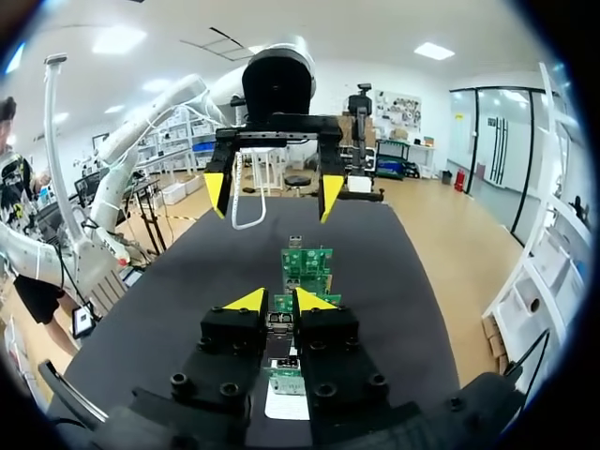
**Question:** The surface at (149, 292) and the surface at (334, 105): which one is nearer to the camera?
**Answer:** the surface at (149, 292)

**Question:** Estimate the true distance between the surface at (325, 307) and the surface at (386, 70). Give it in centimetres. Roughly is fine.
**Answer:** 500 centimeters

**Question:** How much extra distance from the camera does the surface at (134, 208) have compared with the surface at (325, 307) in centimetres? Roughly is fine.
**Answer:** 274 centimeters

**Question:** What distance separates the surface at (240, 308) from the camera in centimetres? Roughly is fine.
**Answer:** 10 centimeters

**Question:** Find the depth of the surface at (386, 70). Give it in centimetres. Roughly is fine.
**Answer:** 309 centimeters

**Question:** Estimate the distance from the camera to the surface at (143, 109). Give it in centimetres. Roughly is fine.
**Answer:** 50 centimeters

